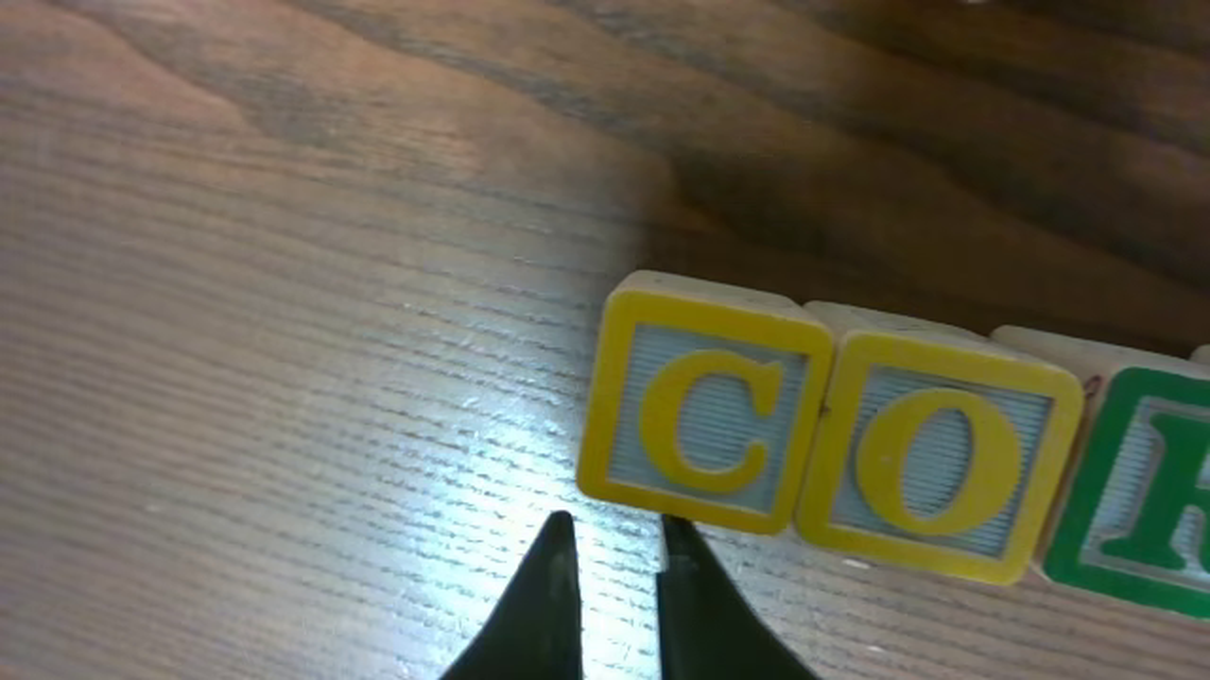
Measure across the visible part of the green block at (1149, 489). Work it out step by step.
Actual size ≈ 2.9 cm
Edge pixels: (1124, 600), (1177, 374)
Size in pixels = sqrt((1177 - 1124)^2 + (600 - 374)^2) = 232 px
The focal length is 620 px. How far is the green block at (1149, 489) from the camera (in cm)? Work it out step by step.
Distance = focal length * actual size / size in pixels = 620 * 2.9 / 232 = 7.8 cm
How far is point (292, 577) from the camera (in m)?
0.130
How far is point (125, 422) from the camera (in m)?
0.129
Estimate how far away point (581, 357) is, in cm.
11.3
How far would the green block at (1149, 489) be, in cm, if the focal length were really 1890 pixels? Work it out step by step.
Distance = focal length * actual size / size in pixels = 1890 * 2.9 / 232 = 23.6 cm
